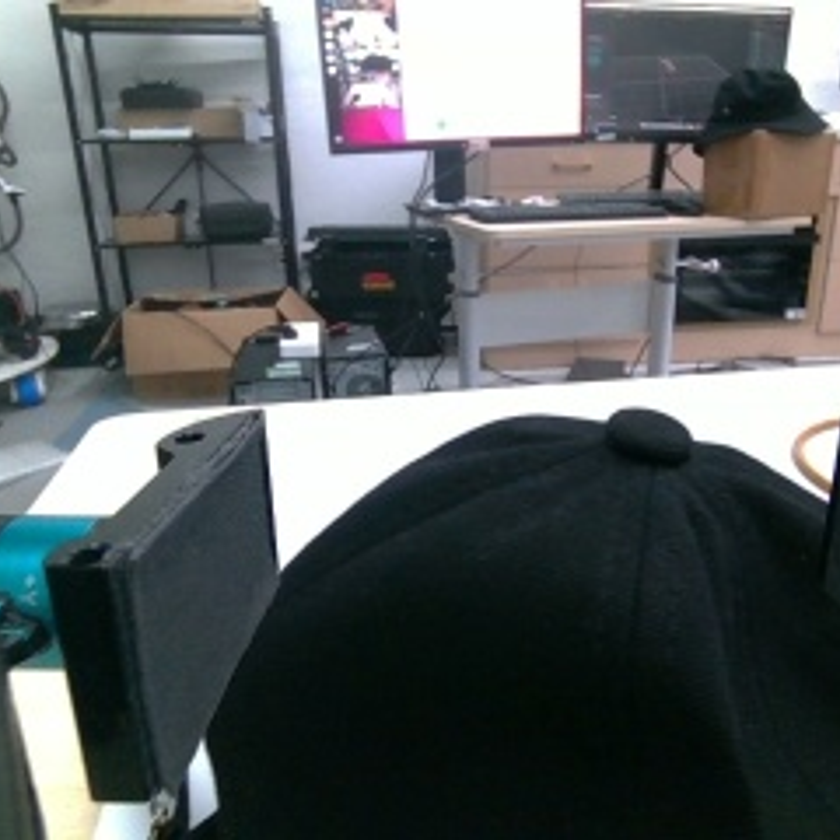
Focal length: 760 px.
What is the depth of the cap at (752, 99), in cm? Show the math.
Physical size ≈ 12.9 cm
Edges: (748, 70), (758, 129)
Size in pixels = sqrt((758 - 748)^2 + (129 - 70)^2) = 60 px
Distance = focal length * physical size / size in pixels = 760 * 12.9 / 60 = 163.4 cm
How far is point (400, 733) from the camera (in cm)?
12.1
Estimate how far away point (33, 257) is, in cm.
287.6
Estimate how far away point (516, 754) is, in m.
0.114
